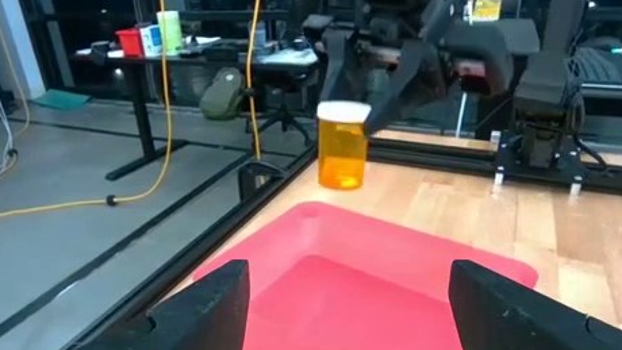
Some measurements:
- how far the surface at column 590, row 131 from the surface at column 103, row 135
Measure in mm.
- My estimate is 3210 mm.
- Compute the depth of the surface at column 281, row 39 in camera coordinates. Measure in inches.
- Somewhere near 90.5 in.
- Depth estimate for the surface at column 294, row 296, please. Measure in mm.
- Roughly 452 mm from the viewpoint.
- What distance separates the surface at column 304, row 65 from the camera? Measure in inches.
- That's 74.4 in.
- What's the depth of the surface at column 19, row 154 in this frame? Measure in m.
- Around 3.005 m.
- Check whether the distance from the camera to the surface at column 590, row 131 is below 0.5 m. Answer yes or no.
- No.
